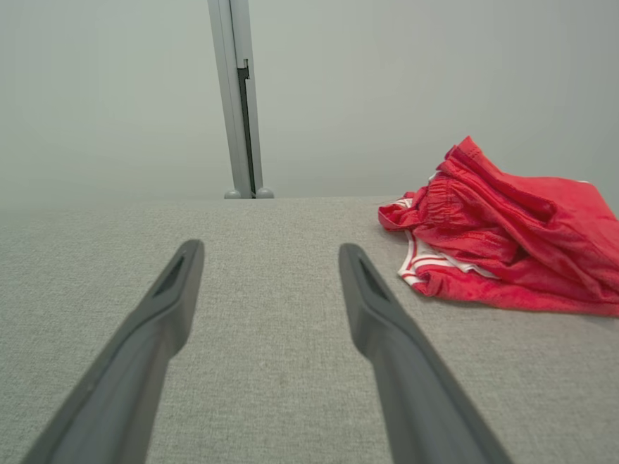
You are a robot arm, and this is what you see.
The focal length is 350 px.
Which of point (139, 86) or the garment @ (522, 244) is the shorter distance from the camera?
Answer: garment @ (522, 244)
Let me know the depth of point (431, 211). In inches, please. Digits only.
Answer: 11.5
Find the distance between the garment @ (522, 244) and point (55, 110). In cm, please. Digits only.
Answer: 81.0
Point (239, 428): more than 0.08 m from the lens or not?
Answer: Yes.
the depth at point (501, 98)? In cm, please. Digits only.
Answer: 64.7
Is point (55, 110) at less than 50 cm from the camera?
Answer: No.
